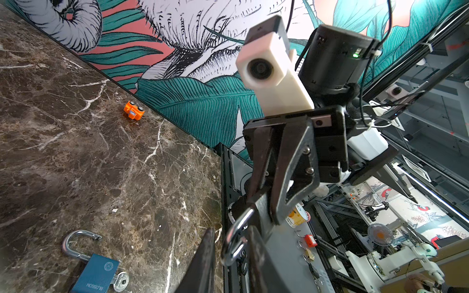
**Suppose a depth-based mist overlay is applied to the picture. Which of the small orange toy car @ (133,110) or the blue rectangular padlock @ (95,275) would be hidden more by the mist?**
the small orange toy car

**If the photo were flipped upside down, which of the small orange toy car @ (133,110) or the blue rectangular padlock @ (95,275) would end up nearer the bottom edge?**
the small orange toy car

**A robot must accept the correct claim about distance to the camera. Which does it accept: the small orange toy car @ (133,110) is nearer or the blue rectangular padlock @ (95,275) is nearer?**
the blue rectangular padlock is nearer

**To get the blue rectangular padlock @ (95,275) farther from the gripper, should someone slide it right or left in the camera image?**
left

